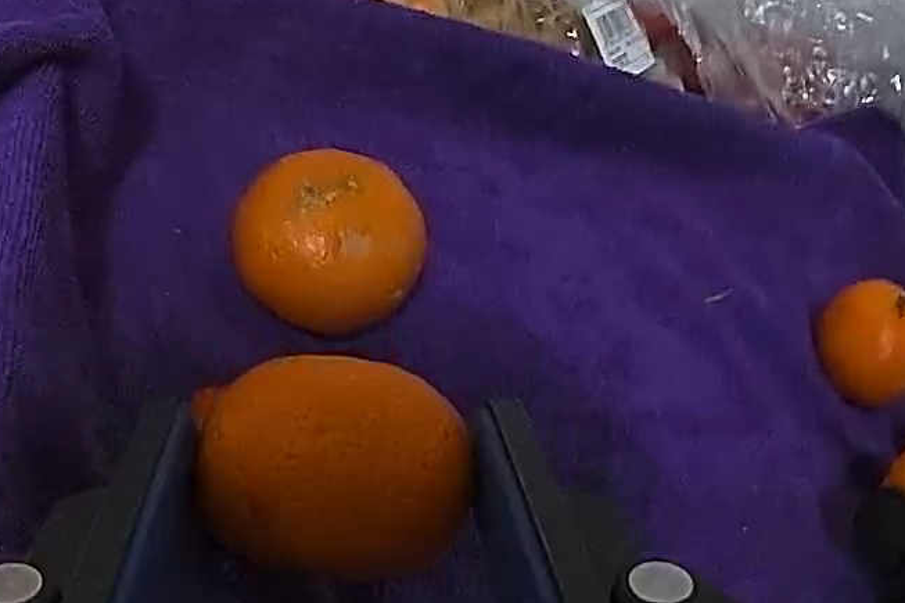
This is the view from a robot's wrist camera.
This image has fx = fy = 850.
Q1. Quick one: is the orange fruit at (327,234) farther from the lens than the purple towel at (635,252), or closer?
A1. closer

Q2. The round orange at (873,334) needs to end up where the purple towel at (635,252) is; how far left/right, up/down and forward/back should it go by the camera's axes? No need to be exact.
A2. 77 mm to the left, 26 mm up, 28 mm forward

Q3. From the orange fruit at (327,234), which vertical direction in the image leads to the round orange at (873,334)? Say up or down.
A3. down

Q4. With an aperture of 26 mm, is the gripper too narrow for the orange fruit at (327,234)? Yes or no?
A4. yes

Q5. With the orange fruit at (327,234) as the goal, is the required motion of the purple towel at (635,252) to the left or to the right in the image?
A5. left

